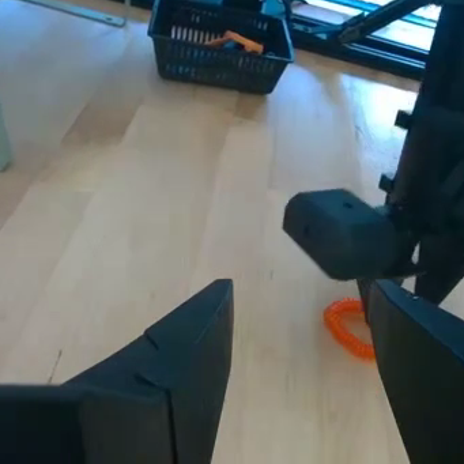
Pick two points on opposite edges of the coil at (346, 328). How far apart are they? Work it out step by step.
Physical size: about 4.2 cm
Opposite edges: (339, 301), (355, 356)
Size in the image = sqrt((355 - 339)^2 + (356 - 301)^2) = 57 px
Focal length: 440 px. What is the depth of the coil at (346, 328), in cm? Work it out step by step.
Depth = focal length * physical size / size in the image = 440 * 4.2 / 57 = 32.4 cm
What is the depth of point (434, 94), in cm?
22.1
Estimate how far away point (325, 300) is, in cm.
33.6
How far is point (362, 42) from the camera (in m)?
0.631
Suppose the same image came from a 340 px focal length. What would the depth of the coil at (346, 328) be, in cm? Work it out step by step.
Depth = focal length * physical size / size in the image = 340 * 4.2 / 57 = 25.1 cm
